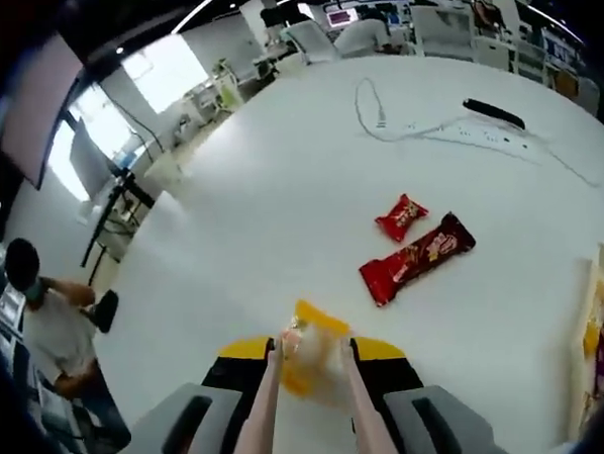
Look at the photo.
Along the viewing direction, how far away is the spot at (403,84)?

Around 35.3cm

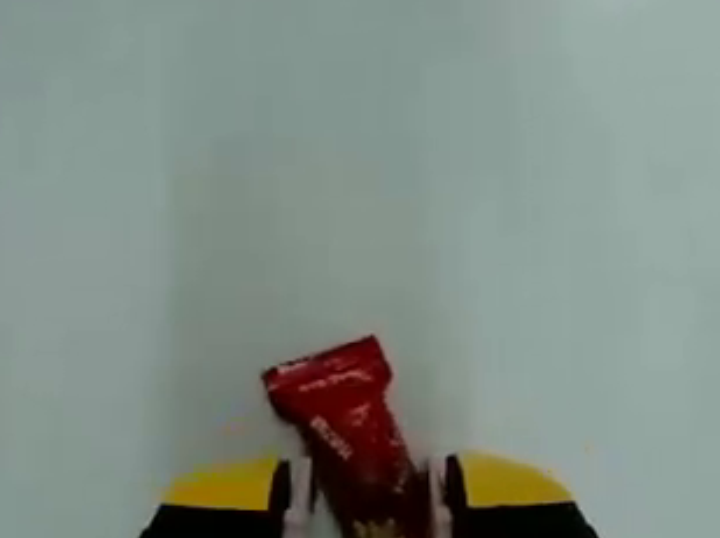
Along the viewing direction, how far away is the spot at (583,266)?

Around 16.7cm

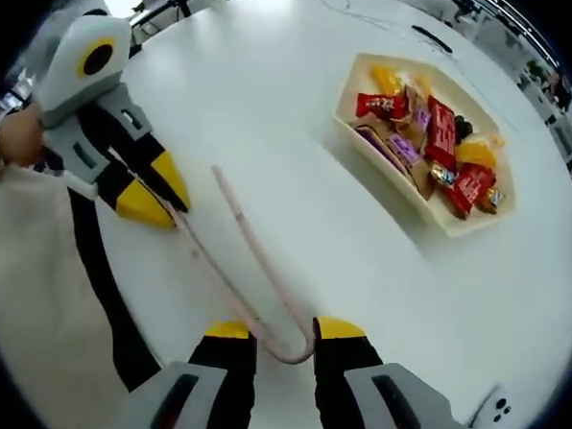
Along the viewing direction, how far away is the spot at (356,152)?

Around 14.3cm

